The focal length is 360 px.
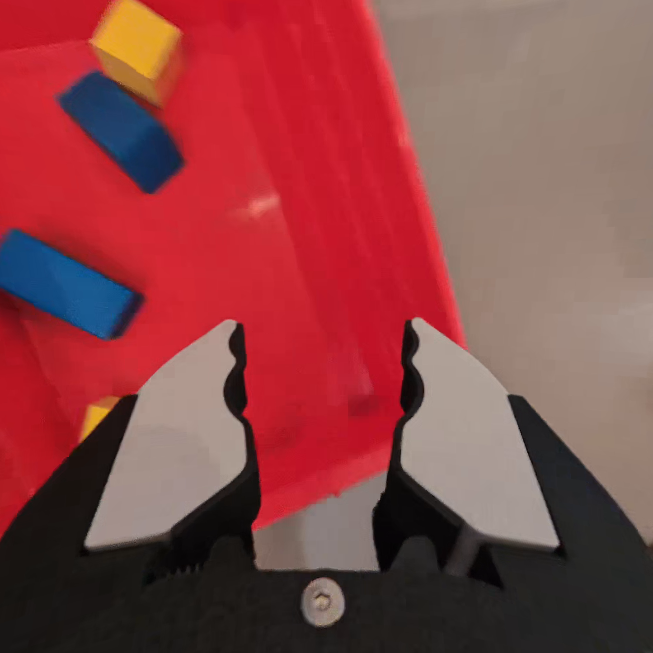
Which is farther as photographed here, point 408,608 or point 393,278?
point 393,278

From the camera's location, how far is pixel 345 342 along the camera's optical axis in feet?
0.83

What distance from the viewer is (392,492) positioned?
71 mm

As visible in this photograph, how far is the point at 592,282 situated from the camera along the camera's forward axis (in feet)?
1.01

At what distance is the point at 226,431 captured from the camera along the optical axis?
0.258 ft

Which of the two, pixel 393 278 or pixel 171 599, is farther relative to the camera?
pixel 393 278

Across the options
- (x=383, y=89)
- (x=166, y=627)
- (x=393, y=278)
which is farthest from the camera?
(x=393, y=278)

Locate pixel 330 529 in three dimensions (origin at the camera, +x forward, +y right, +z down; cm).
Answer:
(25.4, 0.4, 14.9)

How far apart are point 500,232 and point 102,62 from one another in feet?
0.90

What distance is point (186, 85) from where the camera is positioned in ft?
0.75

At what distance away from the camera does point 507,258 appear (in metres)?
0.29

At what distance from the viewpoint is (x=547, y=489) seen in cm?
6.6

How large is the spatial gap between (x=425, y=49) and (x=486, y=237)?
0.455ft

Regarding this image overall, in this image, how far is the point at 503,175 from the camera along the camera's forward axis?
0.940ft

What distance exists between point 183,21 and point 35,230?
0.15 metres

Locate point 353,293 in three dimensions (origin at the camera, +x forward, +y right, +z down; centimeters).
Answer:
(23.5, 1.8, -1.9)

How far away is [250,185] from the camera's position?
23.7 centimetres

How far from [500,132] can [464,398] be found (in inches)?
10.78

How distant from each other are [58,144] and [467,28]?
0.28 m

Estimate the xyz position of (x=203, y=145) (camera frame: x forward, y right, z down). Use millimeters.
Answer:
(230, -74, -109)

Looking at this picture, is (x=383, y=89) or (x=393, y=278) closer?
(x=383, y=89)

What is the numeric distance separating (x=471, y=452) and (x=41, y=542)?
0.258ft

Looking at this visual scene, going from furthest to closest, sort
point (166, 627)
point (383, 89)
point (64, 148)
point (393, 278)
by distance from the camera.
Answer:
point (64, 148)
point (393, 278)
point (383, 89)
point (166, 627)
